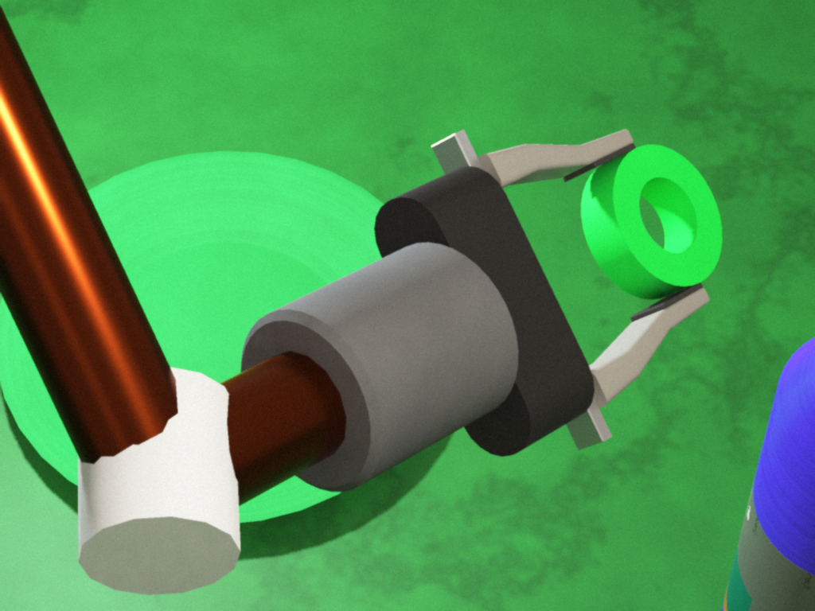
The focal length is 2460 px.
Estimate the camera's range to pixel [566, 183].
A. 0.39 m
B. 1.41 m
C. 0.92 m
D. 0.60 m
B. 1.41 m
How far is pixel [777, 208] to pixel [566, 183]?
A. 0.04 m
B. 0.12 m
C. 0.02 m
D. 0.07 m
B. 0.12 m
From this vantage point, how far off is pixel [157, 310]?
A. 0.62 m
B. 0.28 m
C. 1.35 m
C. 1.35 m
Say the depth of pixel [158, 332].
A. 2.79 m
B. 1.35 m
C. 1.94 m
B. 1.35 m
Give me the depth of pixel [777, 208].
A. 3.05 m
B. 1.41 m
B. 1.41 m
